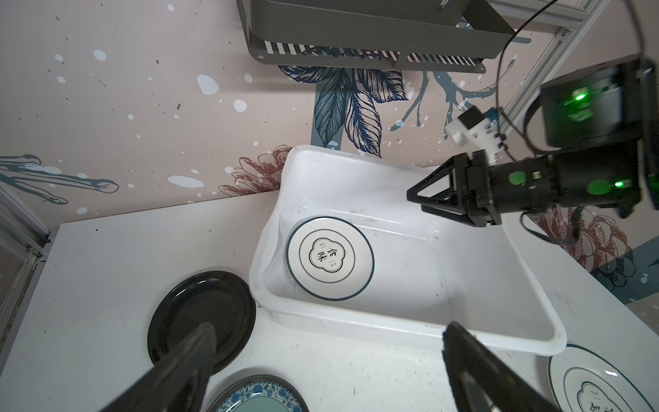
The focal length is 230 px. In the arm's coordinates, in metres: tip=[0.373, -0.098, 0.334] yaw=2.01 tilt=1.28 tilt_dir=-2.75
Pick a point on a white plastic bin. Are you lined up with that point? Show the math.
White plastic bin: at (356, 321)
Where the gripper would land if lowered straight down: below the image
Offset right in the image ≈ 0.063 m
Offset up in the image ≈ 0.072 m
Image right, in the arm's axes = (cos(yaw), sin(yaw)) = (cos(2.01), sin(2.01)) = (-0.425, 0.905)
Image up, in the arm's axes = (-sin(yaw), cos(yaw)) = (-0.905, -0.425)
Move = offset right · image right + offset up · image up = 0.063 · (-0.425, 0.905) + 0.072 · (-0.905, -0.425) = (-0.092, 0.026) m
Target = tip + move = (0.373, -0.098) + (-0.092, 0.026) = (0.281, -0.072) m
Length of the move = √((-0.092)² + 0.026²) = 0.096 m
Lined up (within 0.02 m)? 0.096 ≥ 0.02, so no
